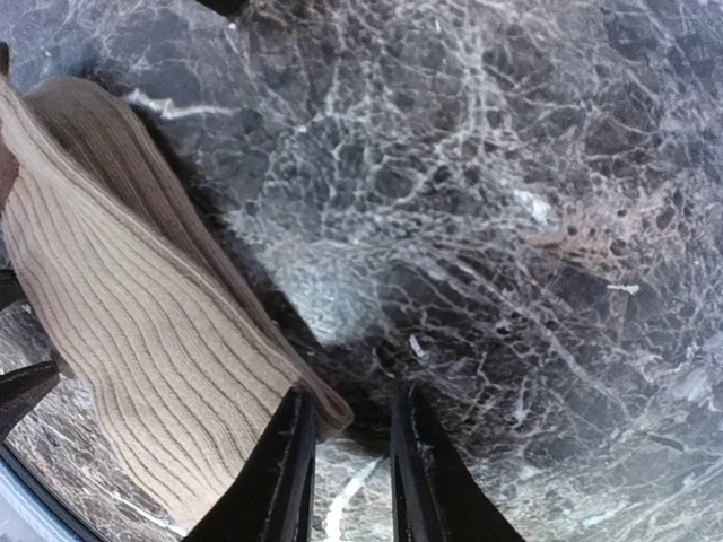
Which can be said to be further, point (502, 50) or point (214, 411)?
point (214, 411)

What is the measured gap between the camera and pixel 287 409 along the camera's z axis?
6.8 cm

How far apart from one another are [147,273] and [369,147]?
63 mm

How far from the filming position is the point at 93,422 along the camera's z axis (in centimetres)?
12.7

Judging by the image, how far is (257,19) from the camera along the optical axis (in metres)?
0.076

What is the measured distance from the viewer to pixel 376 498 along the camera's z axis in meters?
0.101

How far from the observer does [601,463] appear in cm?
8.3

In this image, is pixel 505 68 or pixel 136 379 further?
pixel 136 379

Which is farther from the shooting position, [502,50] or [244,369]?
[244,369]

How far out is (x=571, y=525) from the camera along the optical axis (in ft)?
0.295

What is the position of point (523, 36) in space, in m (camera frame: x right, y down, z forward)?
(0.036, -0.049, 0.064)

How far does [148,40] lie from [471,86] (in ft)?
0.277

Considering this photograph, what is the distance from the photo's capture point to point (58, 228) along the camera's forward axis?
97 mm

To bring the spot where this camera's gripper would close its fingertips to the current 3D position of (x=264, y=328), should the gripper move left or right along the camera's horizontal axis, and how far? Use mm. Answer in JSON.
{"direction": "left", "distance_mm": 22}

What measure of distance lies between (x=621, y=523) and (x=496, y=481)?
0.054 metres

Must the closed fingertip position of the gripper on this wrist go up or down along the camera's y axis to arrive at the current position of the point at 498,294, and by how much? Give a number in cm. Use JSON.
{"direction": "up", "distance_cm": 2.5}

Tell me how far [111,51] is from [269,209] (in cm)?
7.2

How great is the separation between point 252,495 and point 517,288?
65 mm

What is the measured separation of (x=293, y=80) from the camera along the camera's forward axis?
7.8cm

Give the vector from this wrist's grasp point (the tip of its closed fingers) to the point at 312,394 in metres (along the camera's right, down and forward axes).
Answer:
(-0.010, 0.000, 0.010)

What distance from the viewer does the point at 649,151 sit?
63 millimetres

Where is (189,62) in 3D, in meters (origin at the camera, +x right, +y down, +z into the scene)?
(-0.040, -0.053, 0.082)

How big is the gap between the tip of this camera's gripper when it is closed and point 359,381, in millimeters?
12

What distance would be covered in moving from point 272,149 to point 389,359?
0.181 ft

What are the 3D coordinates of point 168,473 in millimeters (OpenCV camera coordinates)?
(-58, 65, 103)
